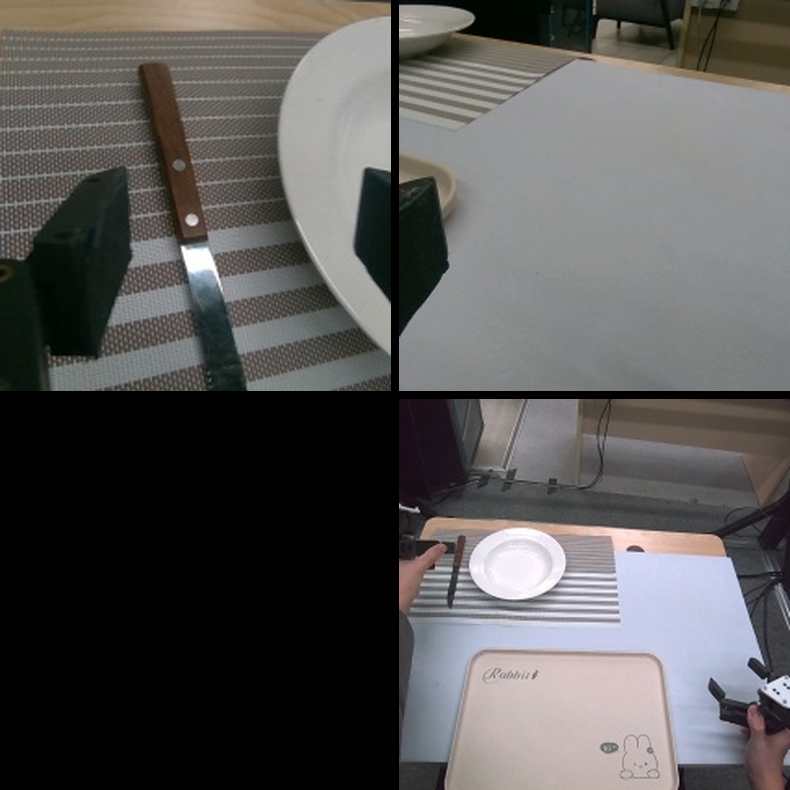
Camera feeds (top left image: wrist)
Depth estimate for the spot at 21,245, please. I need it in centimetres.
The depth of the spot at 21,245 is 17.4 cm.
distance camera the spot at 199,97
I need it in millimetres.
The spot at 199,97 has a depth from the camera of 226 mm.
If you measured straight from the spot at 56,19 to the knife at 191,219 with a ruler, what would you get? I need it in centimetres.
The distance from the spot at 56,19 to the knife at 191,219 is 16.5 cm.
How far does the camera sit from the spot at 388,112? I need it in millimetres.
The spot at 388,112 lies at roughly 232 mm from the camera.
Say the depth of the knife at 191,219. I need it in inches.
Relative to the camera, the knife at 191,219 sits at a depth of 7.2 in.
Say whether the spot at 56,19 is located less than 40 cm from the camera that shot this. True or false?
true
